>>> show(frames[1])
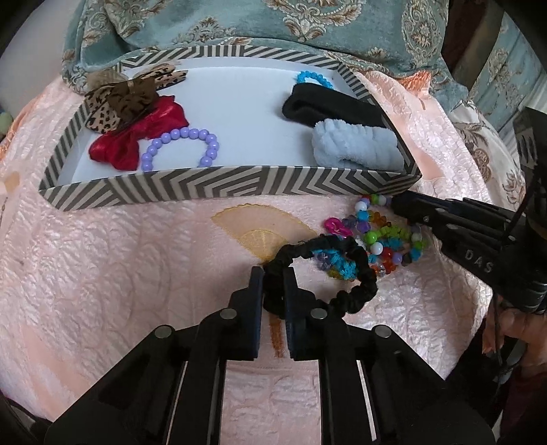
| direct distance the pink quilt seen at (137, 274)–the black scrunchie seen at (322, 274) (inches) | 4.9 |
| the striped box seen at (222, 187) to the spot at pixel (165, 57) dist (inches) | 9.5 |
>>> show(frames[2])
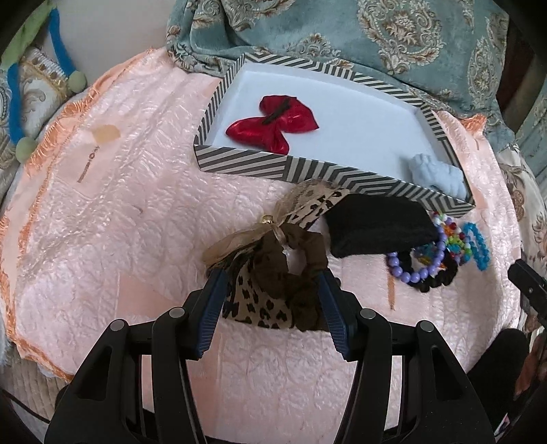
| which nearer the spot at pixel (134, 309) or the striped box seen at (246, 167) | spot at pixel (134, 309) |
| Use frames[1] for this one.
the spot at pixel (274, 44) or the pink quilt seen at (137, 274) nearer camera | pink quilt seen at (137, 274) |
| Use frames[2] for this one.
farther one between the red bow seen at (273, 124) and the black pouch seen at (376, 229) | red bow |
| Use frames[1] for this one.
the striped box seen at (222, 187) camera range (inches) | 5.3 |
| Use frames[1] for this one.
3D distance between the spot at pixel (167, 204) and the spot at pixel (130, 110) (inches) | 4.2 |
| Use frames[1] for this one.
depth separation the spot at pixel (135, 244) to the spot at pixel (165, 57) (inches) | 2.7 |
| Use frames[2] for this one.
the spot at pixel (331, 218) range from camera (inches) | 6.4 |
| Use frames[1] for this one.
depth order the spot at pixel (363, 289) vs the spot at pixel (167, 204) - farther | spot at pixel (167, 204) |
